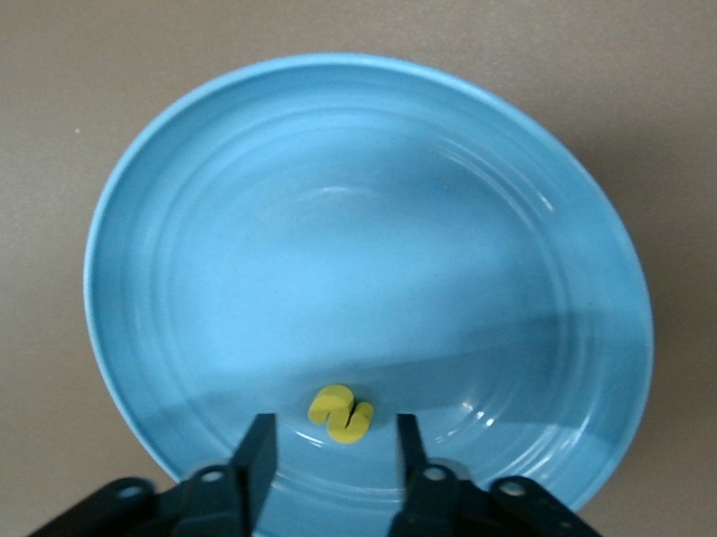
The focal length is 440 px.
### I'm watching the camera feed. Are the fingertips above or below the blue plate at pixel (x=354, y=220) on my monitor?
Below.

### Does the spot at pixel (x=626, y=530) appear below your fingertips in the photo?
Yep.

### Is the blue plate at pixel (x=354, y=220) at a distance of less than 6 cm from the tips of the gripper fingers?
Nope.

